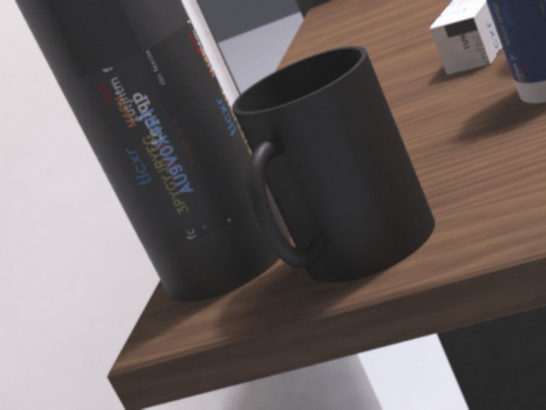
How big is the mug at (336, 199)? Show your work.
Actual size ≈ 13.4 cm
Edges: (283, 67), (367, 276)
Size in the image = √((367 - 283)² + (276 - 67)²) = 225 px
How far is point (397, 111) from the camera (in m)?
0.816
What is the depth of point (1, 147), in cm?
83.1
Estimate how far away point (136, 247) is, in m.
0.990
